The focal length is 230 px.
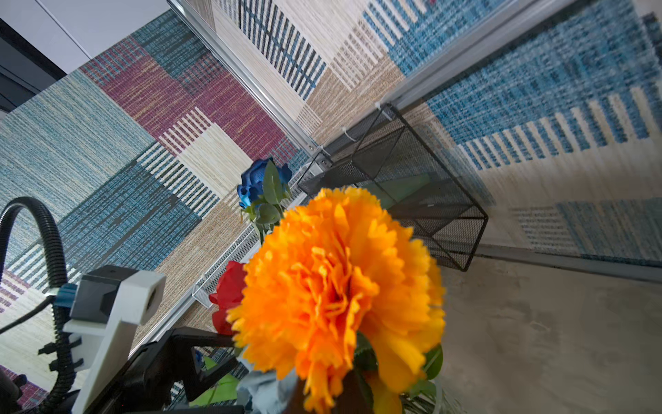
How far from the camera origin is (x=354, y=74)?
44.4cm

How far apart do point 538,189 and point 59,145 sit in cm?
98.5

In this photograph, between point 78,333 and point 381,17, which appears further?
point 381,17

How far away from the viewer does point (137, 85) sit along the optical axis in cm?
60.4

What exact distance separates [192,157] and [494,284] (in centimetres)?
77.8

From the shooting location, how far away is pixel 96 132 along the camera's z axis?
1.868 ft

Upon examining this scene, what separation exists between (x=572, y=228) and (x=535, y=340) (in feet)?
0.583

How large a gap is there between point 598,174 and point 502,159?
0.351 ft

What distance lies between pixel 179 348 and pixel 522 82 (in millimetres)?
482

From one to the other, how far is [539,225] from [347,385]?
509mm

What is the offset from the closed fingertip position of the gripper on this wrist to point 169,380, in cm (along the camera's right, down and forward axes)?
(-14.5, 9.9, 11.8)

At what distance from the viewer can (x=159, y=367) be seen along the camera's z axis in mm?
202

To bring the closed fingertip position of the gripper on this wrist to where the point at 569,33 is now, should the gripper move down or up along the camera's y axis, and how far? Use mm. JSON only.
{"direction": "up", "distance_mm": 214}

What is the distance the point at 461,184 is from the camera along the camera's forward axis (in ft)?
1.535

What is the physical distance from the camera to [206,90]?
2.183ft

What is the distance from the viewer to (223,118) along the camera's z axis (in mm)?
681

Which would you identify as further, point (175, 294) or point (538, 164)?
point (175, 294)

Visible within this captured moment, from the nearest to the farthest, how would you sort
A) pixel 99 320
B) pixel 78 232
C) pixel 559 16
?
pixel 99 320, pixel 559 16, pixel 78 232

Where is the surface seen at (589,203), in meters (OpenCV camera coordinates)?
(0.378, -0.001, 0.334)

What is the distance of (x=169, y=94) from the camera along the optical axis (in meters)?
0.631

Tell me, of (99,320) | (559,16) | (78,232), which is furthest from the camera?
(78,232)

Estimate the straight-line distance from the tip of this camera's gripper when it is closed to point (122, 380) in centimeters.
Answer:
19.8

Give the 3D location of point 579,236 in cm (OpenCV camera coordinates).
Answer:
(40.9, 4.8, 37.7)

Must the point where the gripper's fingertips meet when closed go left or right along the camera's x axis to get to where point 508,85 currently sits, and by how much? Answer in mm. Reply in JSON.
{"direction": "right", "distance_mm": 237}

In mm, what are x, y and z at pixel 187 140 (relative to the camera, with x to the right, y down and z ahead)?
(-387, -166, 643)

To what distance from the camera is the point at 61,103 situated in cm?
54.7
